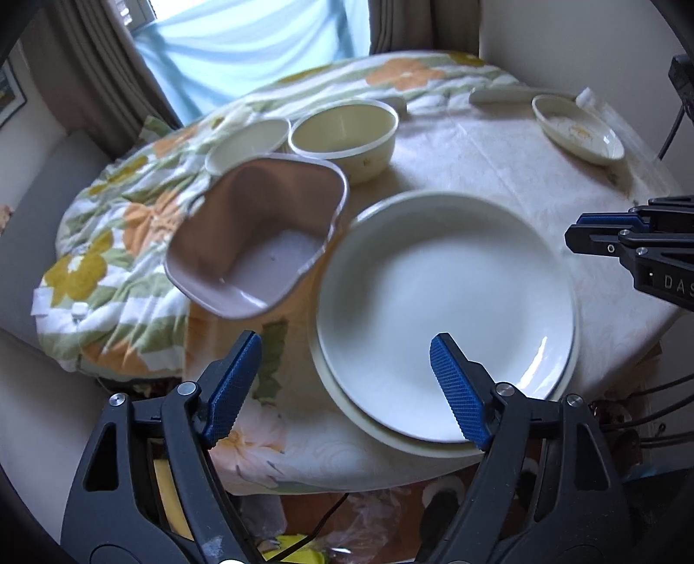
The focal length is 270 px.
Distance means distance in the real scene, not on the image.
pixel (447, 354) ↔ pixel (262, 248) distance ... 9.4 inches
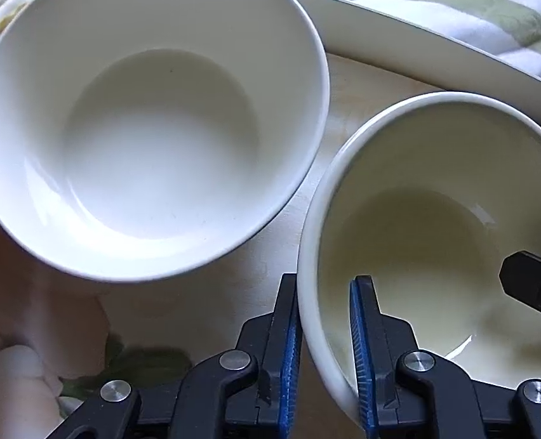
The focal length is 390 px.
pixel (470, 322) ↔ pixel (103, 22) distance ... 7.9 inches
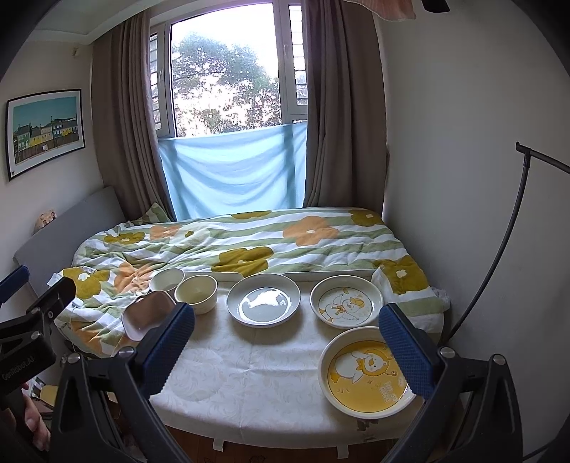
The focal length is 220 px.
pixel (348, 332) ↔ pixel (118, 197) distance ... 75.7 inches
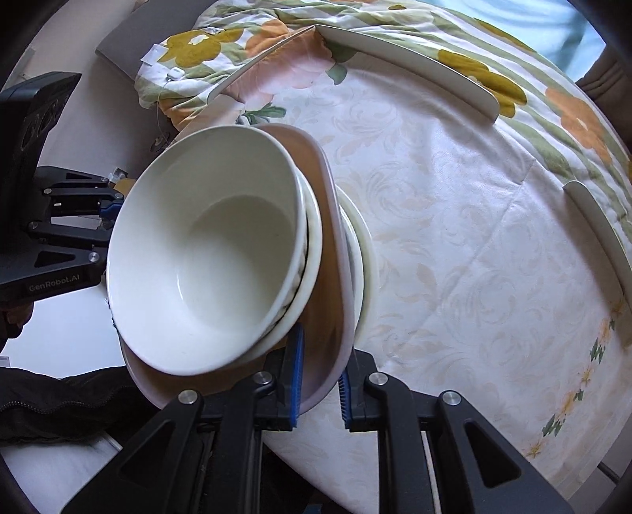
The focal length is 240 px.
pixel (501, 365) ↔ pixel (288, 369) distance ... 7.2 inches
